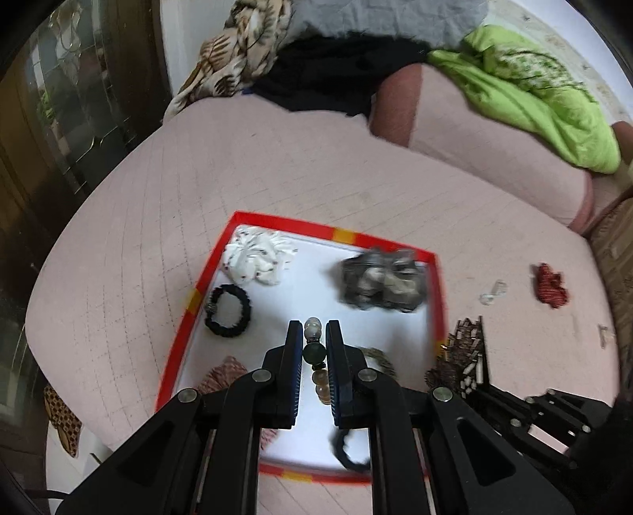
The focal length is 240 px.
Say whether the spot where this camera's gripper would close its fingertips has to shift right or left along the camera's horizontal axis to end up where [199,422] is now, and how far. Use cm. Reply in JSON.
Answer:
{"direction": "left", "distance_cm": 3.4}

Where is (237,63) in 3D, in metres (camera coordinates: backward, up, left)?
(-0.472, 0.550, 0.210)

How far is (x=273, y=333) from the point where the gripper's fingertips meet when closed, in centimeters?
11.9

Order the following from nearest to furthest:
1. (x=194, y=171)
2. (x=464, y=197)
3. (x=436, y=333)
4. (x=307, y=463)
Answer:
(x=307, y=463) → (x=436, y=333) → (x=194, y=171) → (x=464, y=197)

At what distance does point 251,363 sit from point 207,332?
0.187 ft

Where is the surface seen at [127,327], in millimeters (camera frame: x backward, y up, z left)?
(-222, -75, 226)

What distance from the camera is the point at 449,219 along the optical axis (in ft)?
1.217

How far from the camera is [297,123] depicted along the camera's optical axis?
47.9cm

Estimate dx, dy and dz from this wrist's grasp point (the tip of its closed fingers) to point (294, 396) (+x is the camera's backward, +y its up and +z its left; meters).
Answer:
(0.062, -0.007, 0.006)

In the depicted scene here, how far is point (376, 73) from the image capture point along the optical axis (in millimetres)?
444

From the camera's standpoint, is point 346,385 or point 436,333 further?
point 436,333

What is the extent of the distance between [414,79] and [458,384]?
0.621 m

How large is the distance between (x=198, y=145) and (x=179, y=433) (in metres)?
0.528

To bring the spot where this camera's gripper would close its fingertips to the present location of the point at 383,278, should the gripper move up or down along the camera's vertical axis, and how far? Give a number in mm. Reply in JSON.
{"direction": "up", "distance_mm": 23}

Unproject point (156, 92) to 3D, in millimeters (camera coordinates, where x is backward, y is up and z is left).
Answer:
(-654, 709, 654)

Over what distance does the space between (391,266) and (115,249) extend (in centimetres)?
38.4

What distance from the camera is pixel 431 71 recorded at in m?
0.419

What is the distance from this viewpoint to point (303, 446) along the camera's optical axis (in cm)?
17.8

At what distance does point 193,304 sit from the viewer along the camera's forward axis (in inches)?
8.85

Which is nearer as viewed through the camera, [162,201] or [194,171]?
[162,201]

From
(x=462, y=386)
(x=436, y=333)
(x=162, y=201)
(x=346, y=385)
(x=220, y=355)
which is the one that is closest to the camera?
(x=346, y=385)

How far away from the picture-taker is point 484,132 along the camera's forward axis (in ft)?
1.377

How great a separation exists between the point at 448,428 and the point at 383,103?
0.631 m

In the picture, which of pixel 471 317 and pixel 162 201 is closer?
pixel 471 317

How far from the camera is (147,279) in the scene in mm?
260

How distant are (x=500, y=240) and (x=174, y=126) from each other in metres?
0.788

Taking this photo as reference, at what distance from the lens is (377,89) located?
483 millimetres
